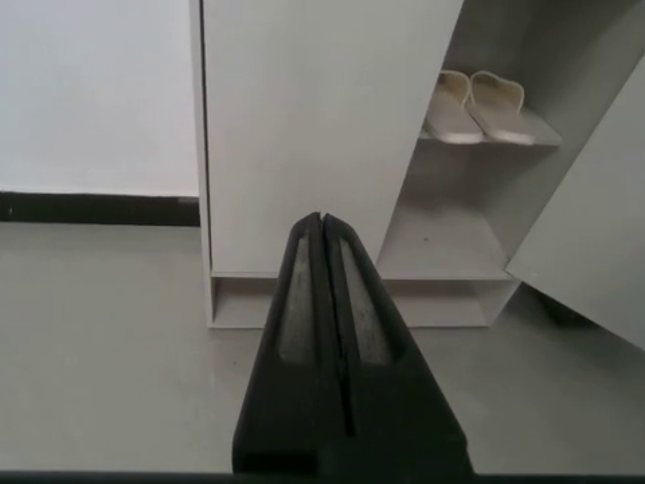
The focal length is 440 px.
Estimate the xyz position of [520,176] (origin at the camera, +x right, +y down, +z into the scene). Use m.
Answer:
(0.328, -0.108, 0.761)

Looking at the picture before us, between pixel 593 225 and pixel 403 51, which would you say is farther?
pixel 593 225

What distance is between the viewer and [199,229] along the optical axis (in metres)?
0.91

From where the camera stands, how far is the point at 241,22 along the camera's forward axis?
1.340 ft

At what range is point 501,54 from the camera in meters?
0.79

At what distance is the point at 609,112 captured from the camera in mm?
567

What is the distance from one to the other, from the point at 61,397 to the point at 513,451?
0.71 meters

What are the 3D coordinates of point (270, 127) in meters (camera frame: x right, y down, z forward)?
(-0.060, -0.129, 0.491)

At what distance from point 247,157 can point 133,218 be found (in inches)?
19.04

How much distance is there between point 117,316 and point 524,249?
2.258ft

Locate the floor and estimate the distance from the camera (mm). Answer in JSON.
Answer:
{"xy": [32, 351], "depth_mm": 667}

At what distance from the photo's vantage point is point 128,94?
724 millimetres

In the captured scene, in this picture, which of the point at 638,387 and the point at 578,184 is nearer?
the point at 578,184

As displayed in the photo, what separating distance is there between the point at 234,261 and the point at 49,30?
0.46m

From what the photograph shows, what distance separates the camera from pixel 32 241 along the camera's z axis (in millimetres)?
816

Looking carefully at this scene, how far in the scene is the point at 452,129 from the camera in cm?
60.4

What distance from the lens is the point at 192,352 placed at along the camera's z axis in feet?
2.35

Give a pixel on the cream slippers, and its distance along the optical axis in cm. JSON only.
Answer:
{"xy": [479, 109], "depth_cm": 66.9}

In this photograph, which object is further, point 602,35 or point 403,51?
point 602,35
